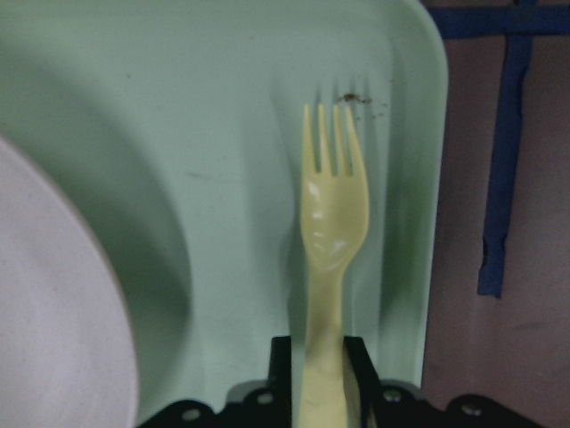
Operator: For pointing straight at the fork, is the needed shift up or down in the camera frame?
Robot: To point straight at the fork, the robot's hand shifts in its camera picture up.
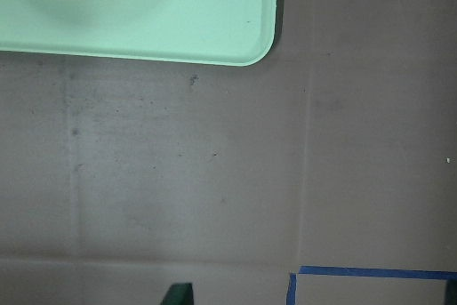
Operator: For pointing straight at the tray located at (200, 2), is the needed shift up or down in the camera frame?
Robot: To point straight at the tray, the robot's hand shifts in its camera picture up.
